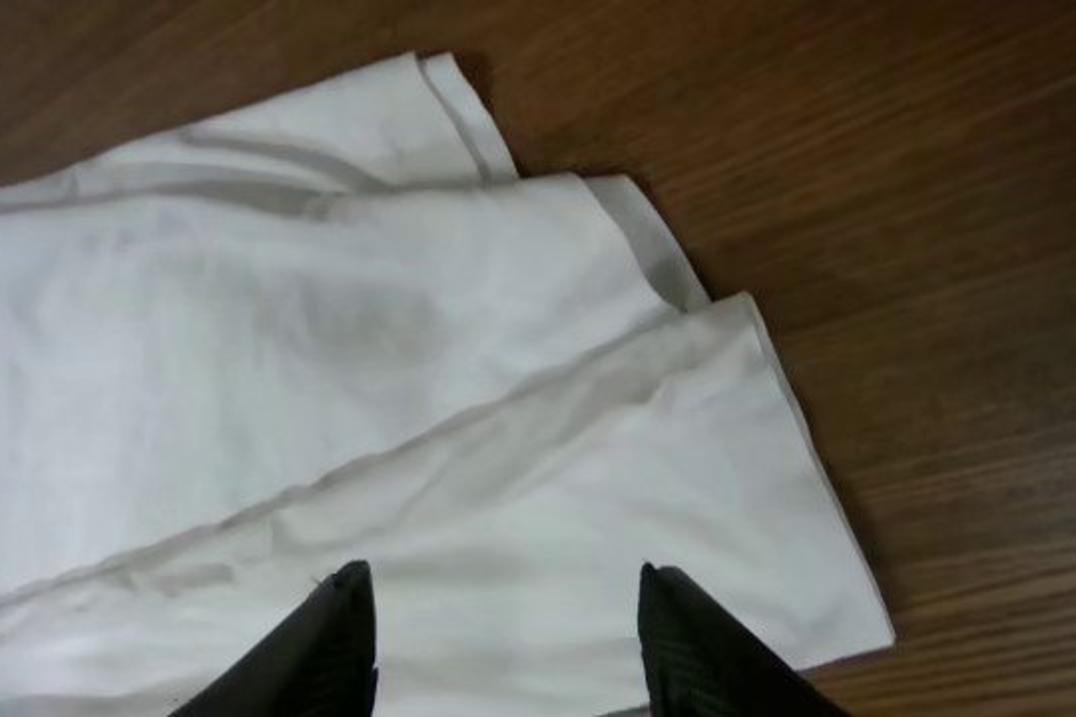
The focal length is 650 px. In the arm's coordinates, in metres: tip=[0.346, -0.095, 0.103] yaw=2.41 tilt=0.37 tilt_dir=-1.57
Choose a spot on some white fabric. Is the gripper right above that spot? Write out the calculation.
White fabric: pixel (202, 335)
Going straight down, the gripper lands at: (614, 411)
Offset right in the image ~ -0.156 m
Offset up in the image ~ 0.018 m
Image right, in the arm's axes = (cos(yaw), sin(yaw)) = (cos(2.41), sin(2.41)) = (-0.744, 0.668)
Image up, in the arm's axes = (-sin(yaw), cos(yaw)) = (-0.668, -0.744)
Move = offset right * image right + offset up * image up = -0.156 * (-0.744, 0.668) + 0.018 * (-0.668, -0.744) = (0.104, -0.118) m
New position = tip + move = (0.346, -0.095) + (0.104, -0.118) = (0.450, -0.213) m
Length of the move = sqrt(0.104**2 + (-0.118)**2) = 0.157 m
Lined up (within 0.02 m)? 0.157 >= 0.02, so no
